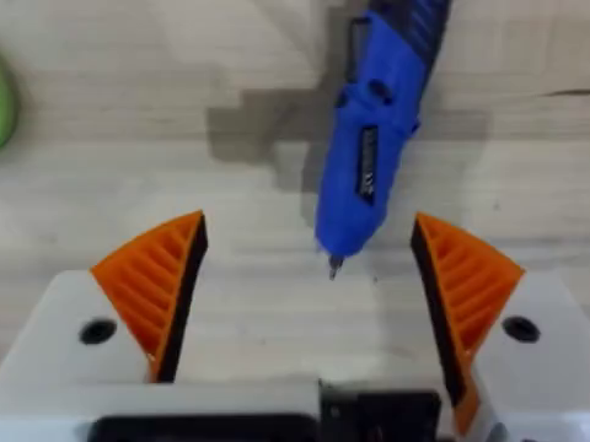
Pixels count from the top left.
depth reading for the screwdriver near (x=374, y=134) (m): 0.26
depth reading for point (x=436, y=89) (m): 0.29
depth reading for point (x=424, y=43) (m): 0.24
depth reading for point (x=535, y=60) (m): 0.28
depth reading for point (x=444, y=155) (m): 0.31
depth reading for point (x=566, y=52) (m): 0.28
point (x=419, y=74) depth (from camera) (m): 0.25
